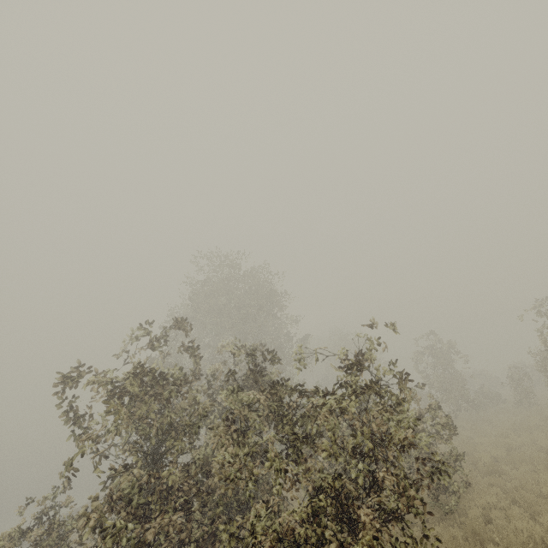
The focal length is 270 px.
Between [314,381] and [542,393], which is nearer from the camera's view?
[542,393]

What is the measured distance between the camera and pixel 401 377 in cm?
612

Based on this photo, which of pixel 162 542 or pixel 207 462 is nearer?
pixel 162 542

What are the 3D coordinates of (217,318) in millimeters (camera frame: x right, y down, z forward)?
(-4340, 3479, 21203)

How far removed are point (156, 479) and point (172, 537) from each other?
1.28 meters

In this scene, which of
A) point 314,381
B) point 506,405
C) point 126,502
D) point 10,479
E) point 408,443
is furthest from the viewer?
point 10,479

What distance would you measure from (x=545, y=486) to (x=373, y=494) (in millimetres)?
7406

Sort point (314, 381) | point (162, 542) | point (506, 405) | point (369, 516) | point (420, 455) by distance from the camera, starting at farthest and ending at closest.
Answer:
point (314, 381), point (506, 405), point (420, 455), point (162, 542), point (369, 516)

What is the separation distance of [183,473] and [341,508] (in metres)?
4.05

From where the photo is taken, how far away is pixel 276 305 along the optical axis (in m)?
22.4

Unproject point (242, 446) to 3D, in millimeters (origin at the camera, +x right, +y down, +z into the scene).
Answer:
(-708, 3908, 6207)

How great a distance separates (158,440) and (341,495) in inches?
197

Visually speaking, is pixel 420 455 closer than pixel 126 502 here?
No

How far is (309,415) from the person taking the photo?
658cm

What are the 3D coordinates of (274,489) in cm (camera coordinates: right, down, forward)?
(1, 491, 625)

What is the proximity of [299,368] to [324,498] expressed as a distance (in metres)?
2.57

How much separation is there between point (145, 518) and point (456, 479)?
12.1 metres

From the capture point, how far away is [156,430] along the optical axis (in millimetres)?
6852

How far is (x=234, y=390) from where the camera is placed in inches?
270

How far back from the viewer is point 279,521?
4980mm

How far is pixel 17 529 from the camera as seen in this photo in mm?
6891

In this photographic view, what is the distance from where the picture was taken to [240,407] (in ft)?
20.3
